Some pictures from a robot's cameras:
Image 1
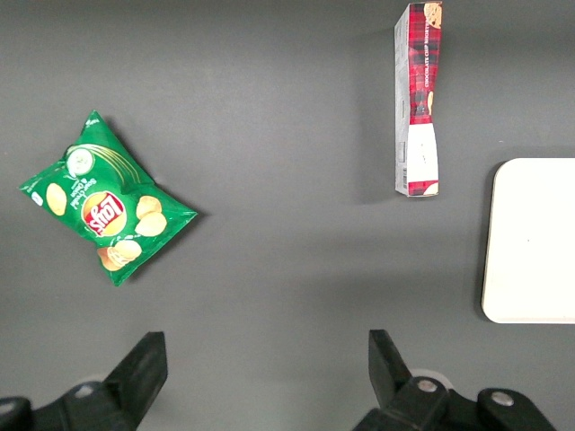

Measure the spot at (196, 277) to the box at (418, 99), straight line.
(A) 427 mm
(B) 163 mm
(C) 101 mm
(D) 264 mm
A
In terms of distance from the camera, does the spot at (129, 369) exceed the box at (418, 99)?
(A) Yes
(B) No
B
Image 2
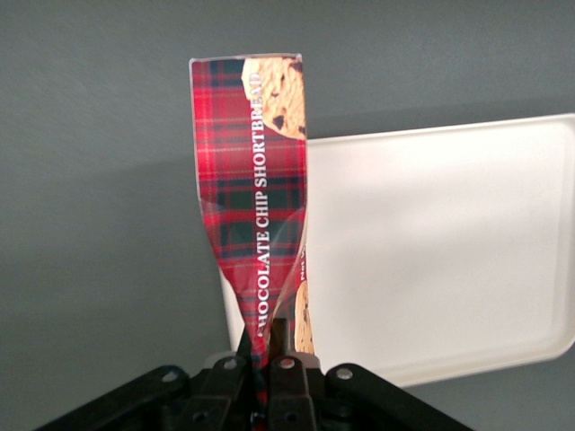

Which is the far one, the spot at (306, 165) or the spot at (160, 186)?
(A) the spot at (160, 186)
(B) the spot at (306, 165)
A
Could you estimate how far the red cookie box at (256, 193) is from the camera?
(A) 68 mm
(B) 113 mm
B
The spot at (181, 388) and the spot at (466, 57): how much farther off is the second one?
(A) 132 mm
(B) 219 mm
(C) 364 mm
B
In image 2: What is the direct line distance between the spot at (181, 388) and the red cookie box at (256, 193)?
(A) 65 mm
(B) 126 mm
A
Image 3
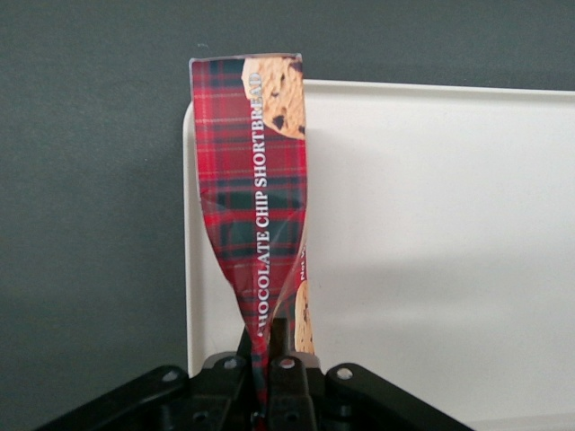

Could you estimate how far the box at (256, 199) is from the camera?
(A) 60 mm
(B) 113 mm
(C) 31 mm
B
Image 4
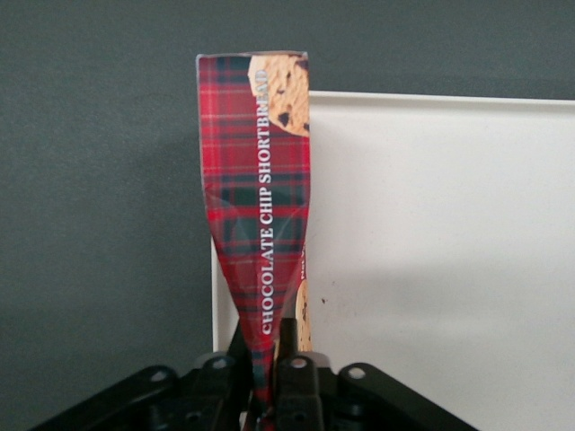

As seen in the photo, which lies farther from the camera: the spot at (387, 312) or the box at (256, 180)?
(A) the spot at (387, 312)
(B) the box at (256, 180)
A
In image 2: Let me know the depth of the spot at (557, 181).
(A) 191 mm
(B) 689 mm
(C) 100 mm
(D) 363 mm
D
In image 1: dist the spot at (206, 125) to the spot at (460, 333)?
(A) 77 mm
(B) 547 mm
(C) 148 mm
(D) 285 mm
B
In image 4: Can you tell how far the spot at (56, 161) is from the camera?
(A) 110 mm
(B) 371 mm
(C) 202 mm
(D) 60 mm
C
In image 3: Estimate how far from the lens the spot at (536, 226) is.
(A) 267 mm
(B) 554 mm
A
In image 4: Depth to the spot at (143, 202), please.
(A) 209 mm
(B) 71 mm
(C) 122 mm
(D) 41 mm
A
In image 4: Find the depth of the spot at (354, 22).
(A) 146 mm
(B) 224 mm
B
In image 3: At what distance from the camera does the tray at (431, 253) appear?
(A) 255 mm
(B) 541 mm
A
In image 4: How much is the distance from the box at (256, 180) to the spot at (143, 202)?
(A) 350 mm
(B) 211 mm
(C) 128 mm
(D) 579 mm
C
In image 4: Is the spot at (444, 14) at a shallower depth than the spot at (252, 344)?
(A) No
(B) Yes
A
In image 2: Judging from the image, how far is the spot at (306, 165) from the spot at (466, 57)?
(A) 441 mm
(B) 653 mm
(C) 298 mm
C
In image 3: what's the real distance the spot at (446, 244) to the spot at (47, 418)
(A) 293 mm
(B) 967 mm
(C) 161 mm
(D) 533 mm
A
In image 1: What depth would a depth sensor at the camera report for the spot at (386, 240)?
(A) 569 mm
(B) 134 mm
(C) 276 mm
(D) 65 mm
A
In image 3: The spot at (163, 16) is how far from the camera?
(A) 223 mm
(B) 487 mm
A
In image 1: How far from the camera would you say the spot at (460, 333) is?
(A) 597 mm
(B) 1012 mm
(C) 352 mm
A
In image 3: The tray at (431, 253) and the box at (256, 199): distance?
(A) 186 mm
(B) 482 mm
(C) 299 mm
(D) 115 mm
A
